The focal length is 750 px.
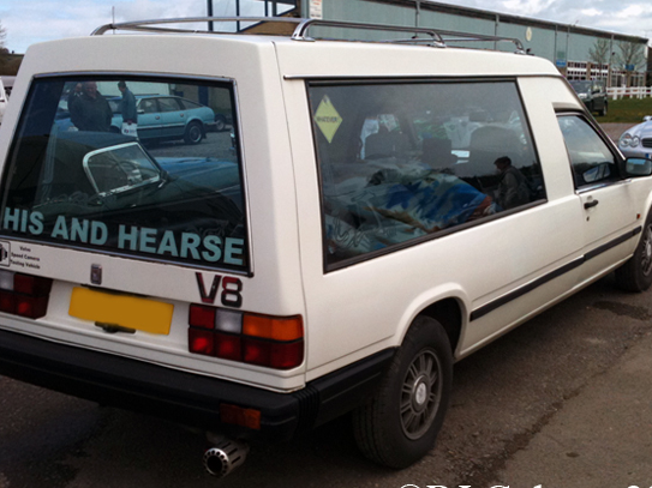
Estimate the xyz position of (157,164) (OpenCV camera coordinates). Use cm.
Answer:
(-65, -31, 290)

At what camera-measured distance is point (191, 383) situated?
2.73 meters

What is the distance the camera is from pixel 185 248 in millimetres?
2762

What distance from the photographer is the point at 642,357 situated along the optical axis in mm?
4744

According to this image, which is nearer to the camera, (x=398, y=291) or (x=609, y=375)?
(x=398, y=291)

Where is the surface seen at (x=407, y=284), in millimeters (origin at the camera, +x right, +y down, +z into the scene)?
(335, 168, 3099)

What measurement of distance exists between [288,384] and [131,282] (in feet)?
2.44

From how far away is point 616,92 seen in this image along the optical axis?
5446 cm

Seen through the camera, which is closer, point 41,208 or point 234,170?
point 234,170

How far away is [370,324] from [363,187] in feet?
1.83

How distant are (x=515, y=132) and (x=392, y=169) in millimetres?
1156

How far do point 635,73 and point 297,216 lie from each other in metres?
78.5

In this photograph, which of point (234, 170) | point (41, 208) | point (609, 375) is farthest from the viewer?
point (609, 375)

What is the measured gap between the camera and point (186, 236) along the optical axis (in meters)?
2.77

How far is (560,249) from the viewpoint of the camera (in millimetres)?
4395

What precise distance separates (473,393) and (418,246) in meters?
1.38

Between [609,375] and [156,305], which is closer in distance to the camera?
[156,305]

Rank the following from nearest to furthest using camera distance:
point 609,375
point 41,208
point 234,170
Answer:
1. point 234,170
2. point 41,208
3. point 609,375

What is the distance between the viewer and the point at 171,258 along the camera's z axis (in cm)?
279

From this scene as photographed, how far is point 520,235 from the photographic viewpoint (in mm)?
3948

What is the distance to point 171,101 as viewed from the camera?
9.14ft

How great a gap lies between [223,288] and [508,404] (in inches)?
81.9

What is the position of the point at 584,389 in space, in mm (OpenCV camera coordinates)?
(1456, 820, 4267)
